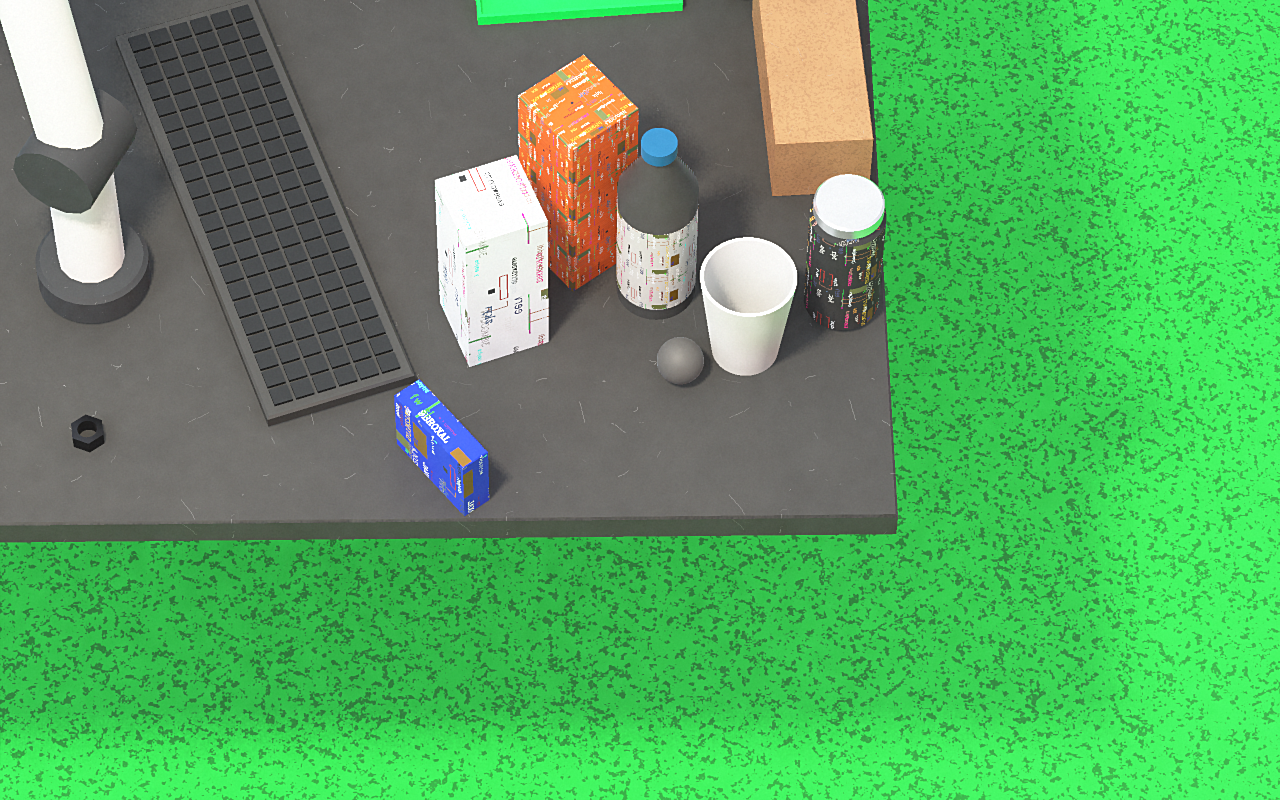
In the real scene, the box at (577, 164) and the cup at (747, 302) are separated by 21 centimetres, point to point.
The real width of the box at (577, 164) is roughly 8 centimetres.
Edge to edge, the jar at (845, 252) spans 6 centimetres.
